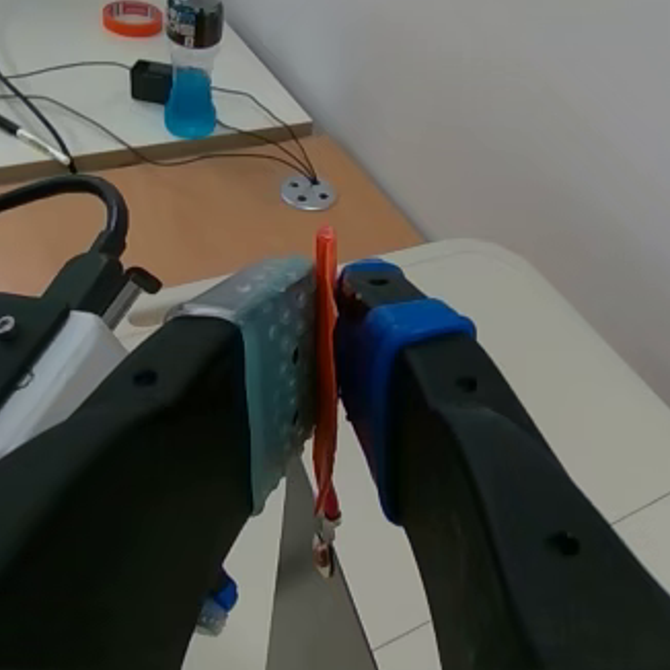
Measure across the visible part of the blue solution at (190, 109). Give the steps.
Physical span ≈ 9.2 cm
Edges: (190, 68), (190, 138)
Span in pixels = 138 − 68 = 70 px
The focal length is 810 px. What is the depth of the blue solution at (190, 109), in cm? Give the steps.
Distance from the camera = focal length × physical span ÷ span in pixels = 810 × 9.2 ÷ 70 = 106.5 cm
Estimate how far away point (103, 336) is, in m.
0.19
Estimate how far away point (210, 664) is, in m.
0.40
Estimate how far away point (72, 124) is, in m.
1.04
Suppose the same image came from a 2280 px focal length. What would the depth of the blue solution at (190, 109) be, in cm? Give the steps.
Distance from the camera = focal length × physical span ÷ span in pixels = 2280 × 9.2 ÷ 70 = 299.7 cm
